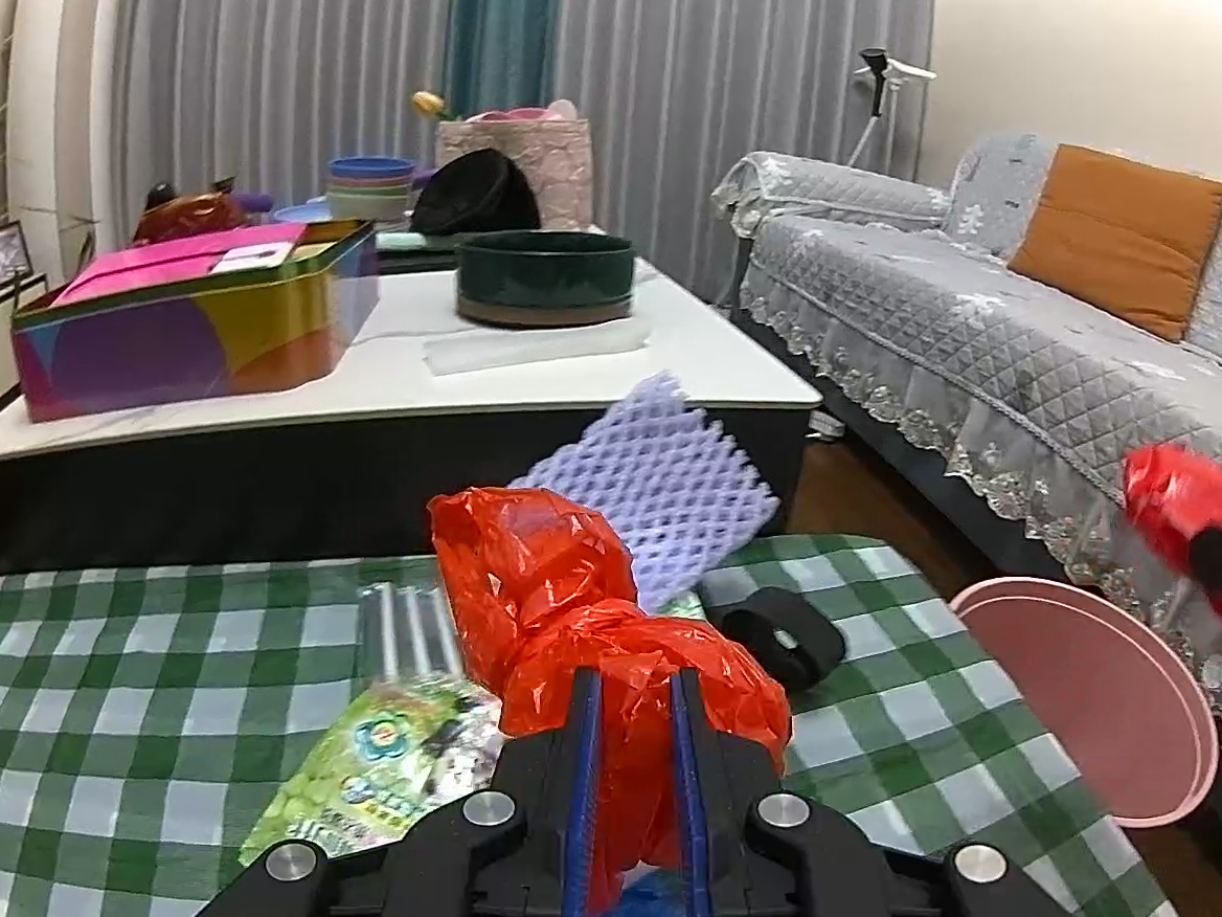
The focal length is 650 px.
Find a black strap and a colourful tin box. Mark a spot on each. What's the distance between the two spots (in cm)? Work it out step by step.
Black strap: pixel (774, 638), depth ~ 28.9 cm
Colourful tin box: pixel (199, 323), depth ~ 29.0 cm
Difference in the image plane ~ 35.3 cm
Depth difference = 29.0 - 28.9 = 0.1 cm
Total distance = sqrt(difference in the image plane**2 + depth difference**2) = sqrt(35.3**2 + 0.1**2) = 35.3 cm
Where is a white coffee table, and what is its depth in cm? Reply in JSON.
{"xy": [386, 386], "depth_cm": 33.7}
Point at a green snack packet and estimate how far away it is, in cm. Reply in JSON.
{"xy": [386, 762], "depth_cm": 23.5}
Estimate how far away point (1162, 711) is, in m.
0.375
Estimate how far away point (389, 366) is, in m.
0.364
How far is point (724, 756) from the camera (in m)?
0.094
